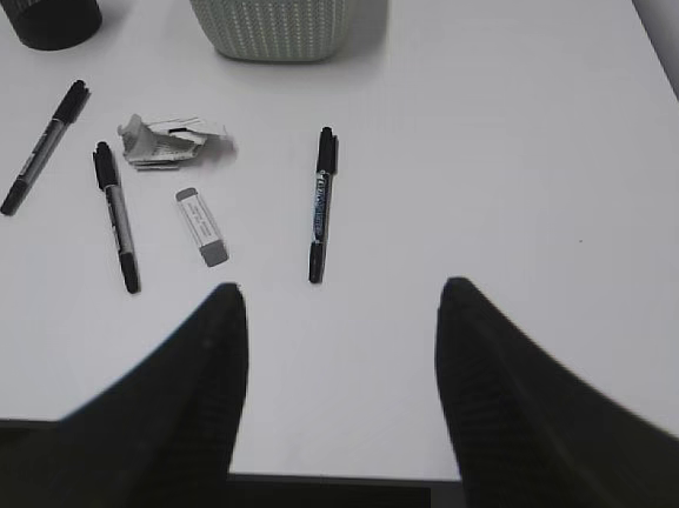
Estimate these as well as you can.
Using the camera on my hand, how far up or down is the basket located at (268, 1) from where I point? The gripper's vertical error to the basket located at (268, 1), expressed in its own frame, is 3.0 cm up.
can u tell if the basket located at (268, 1) is left or right of gripper To center on the basket located at (268, 1), the arm must translate left.
How far is the black pen located at (328, 142) from where the fingertips are? Measured from the fingertips, the black pen located at (328, 142) is 33.4 cm away.
How far is it, along the gripper's heading, from the fingertips to the basket located at (268, 1)? In the gripper's forward direction, the gap from the tips to the basket located at (268, 1) measures 38.2 cm.
